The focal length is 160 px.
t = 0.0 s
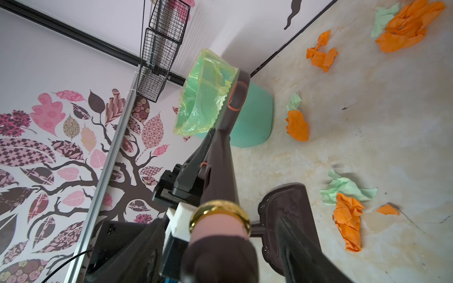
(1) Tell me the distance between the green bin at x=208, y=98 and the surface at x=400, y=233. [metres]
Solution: 0.388 m
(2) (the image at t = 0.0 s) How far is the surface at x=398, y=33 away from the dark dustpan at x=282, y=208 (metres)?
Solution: 0.380 m
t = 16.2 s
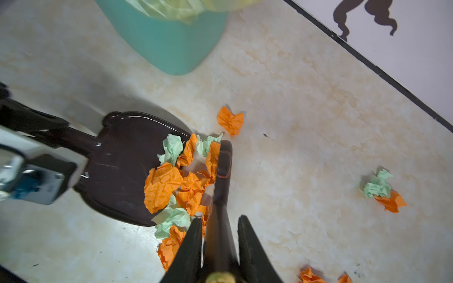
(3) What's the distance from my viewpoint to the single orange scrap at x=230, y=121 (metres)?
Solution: 0.323 m
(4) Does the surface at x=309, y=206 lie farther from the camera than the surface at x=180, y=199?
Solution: Yes
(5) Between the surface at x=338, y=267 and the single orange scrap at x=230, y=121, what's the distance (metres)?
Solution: 0.352 m
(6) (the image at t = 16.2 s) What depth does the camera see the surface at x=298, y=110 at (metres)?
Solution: 0.353 m
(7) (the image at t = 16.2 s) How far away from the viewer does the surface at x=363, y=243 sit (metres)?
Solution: 0.335 m
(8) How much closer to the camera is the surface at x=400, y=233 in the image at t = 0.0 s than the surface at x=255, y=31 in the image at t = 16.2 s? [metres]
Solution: 0.144 m
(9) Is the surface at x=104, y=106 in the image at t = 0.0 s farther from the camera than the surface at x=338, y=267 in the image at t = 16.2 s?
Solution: Yes
